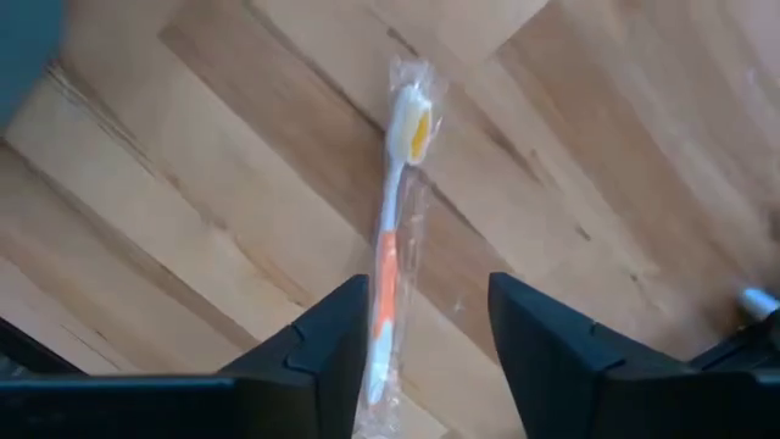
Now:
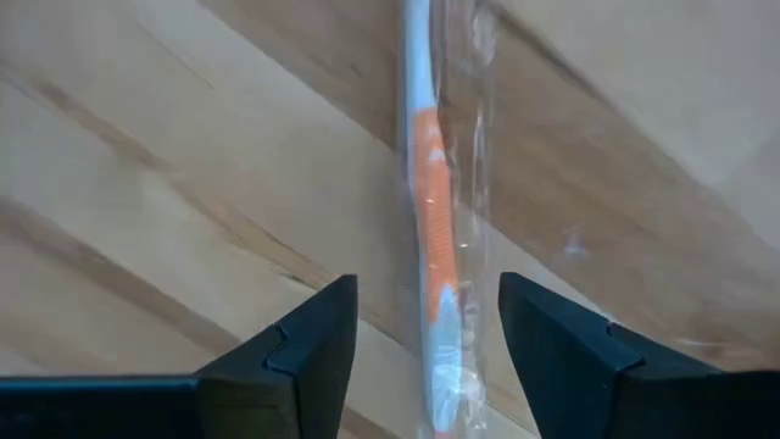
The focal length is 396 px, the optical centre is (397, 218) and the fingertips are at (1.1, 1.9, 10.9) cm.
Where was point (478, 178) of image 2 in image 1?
[412, 265]
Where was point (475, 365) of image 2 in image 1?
[397, 365]
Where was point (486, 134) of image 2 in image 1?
[419, 245]
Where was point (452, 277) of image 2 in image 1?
[391, 315]
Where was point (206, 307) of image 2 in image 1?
[238, 317]
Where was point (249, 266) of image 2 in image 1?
[269, 293]
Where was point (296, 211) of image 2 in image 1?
[306, 266]
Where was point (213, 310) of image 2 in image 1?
[243, 319]
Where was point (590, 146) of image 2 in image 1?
[471, 257]
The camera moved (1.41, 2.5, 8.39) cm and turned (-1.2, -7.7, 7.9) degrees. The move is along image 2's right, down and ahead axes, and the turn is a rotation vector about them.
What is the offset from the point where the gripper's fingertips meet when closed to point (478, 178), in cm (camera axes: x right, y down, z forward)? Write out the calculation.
In image 1: (412, 265)
Lens distortion: small
Corrected for the turn = (412, 265) rotated by (1.2, 7.7, -7.9) degrees = (472, 251)
Parallax in y = 251 - 178 = 73 px
Pixels from centre = 251 - 218 = 33 px
Depth = (focal length * move down - pixels from centre * move ahead) / parallax = (396 * 2.5 - 33 * 8.39) / 73 = (990 - 276.87) / 73 = 713.13 / 73 = 9.8 cm
Right of the camera = (x - centre x) * depth / focal length = (478 - 397) * 9.8 / 396 = 2.0 cm
Down from the camera = (y - centre y) * depth / focal length = (178 - 218) * 9.8 / 396 = -1.0 cm
Offset = (right, down, depth) - fingertips = (2.0, -1.0, 9.8) - (1.1, 1.9, 10.9) = (0.9, -2.9, -1.1) cm
Between the fingers? no
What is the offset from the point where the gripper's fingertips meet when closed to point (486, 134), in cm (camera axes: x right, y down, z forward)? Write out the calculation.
In image 1: (419, 245)
Lens distortion: small
Corrected for the turn = (419, 245) rotated by (1.2, 7.7, -7.9) degrees = (476, 230)
Parallax in y = 230 - 134 = 96 px
Pixels from centre = 230 - 218 = 12 px
Depth = (focal length * move down - pixels from centre * move ahead) / parallax = (396 * 2.5 - 12 * 8.39) / 96 = (990 - 100.68) / 96 = 889.32 / 96 = 9.3 cm
Right of the camera = (x - centre x) * depth / focal length = (486 - 397) * 9.3 / 396 = 2.1 cm
Down from the camera = (y - centre y) * depth / focal length = (134 - 218) * 9.3 / 396 = -2.0 cm
Offset = (right, down, depth) - fingertips = (2.1, -2.0, 9.3) - (1.1, 1.9, 10.9) = (1.0, -3.9, -1.6) cm
Between the fingers? no
